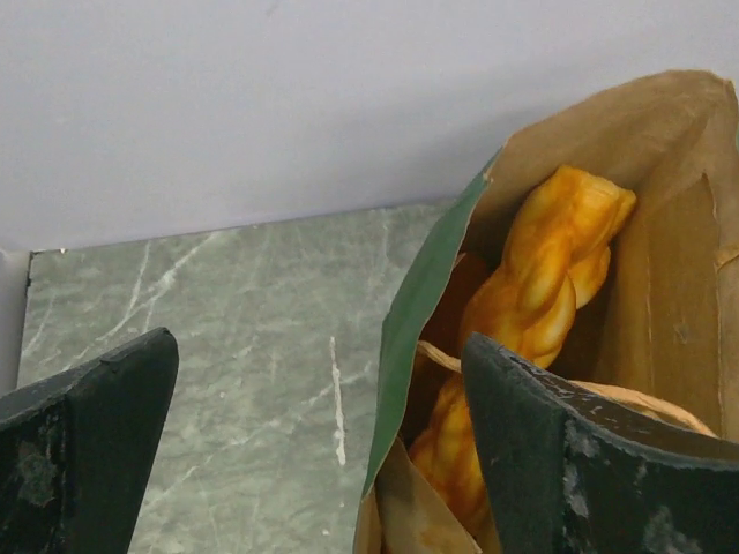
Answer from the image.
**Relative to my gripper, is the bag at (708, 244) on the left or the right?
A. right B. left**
A. right

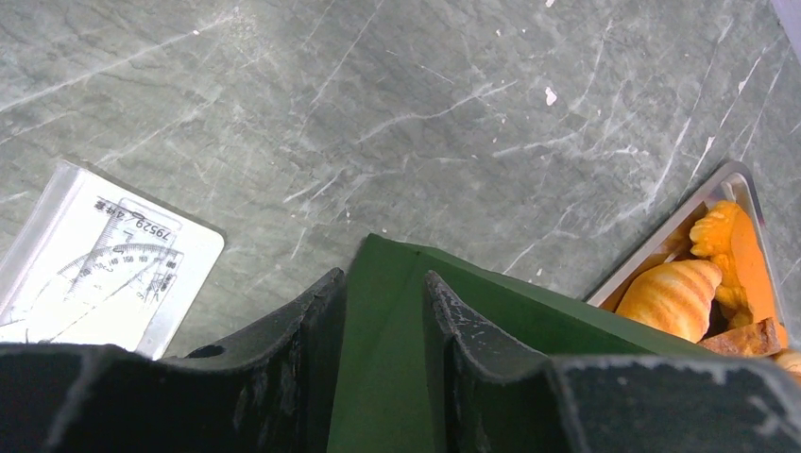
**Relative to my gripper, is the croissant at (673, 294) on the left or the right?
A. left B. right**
B. right

